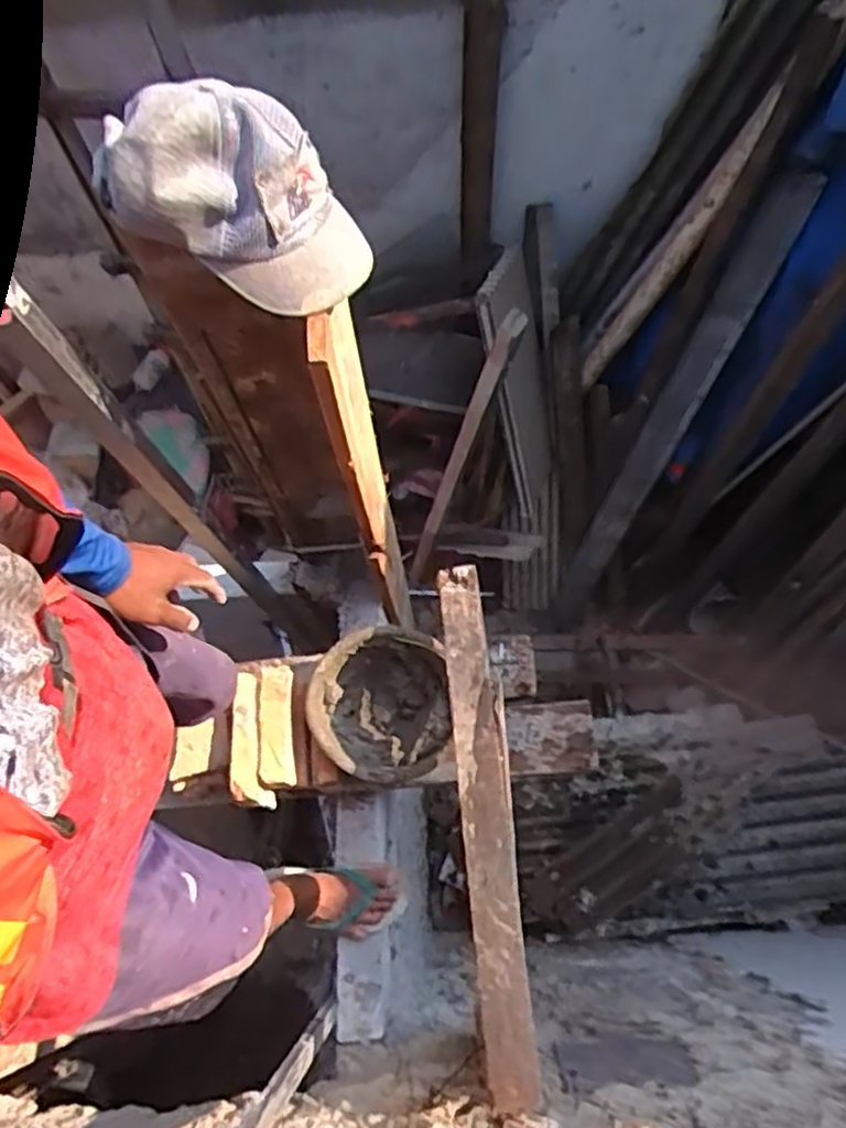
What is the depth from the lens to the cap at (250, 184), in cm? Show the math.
Edge pixels: (104, 119), (372, 272)
Real size across the view: about 29.5 cm
Apparent size = sqrt((372 - 104)^2 + (272 - 119)^2) = 309 px
Focal length: about 760 px
Depth = focal length * real size / apparent size = 760 * 29.5 / 309 = 72.6 cm
